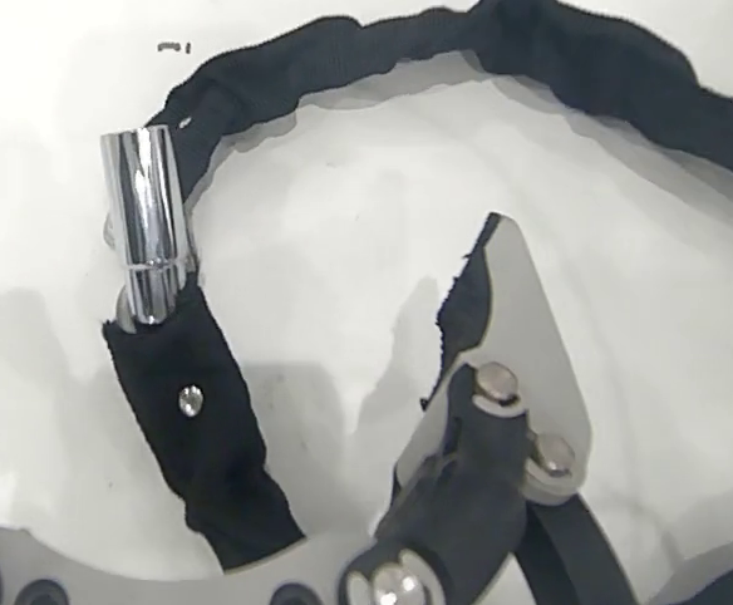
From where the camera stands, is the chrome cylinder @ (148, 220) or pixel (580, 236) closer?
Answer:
The chrome cylinder @ (148, 220).
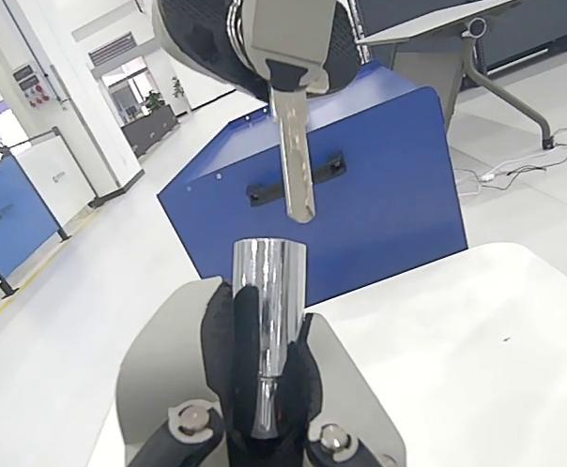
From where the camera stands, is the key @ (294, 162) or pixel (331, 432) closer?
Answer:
Pixel (331, 432).
